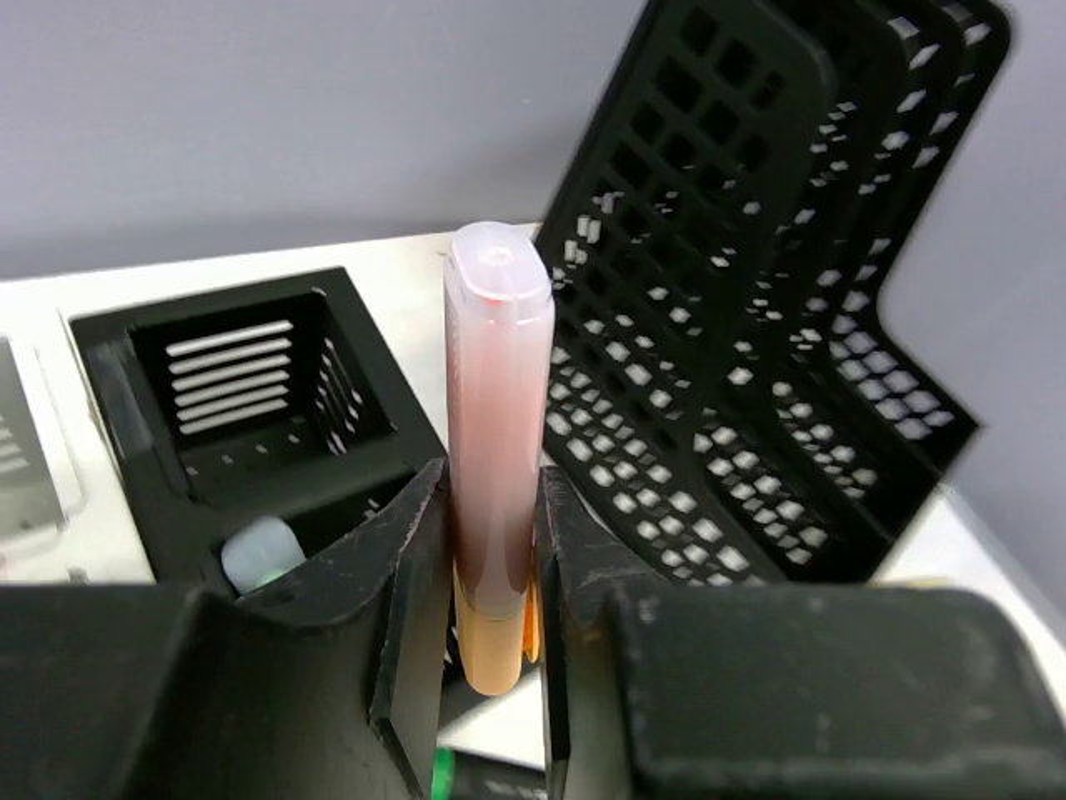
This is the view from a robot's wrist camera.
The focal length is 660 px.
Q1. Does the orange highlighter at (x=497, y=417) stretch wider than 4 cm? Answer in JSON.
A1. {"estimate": false}

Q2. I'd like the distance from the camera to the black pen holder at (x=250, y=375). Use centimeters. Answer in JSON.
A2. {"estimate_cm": 30}

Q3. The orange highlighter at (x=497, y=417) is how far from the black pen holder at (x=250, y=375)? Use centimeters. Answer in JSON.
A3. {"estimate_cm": 23}

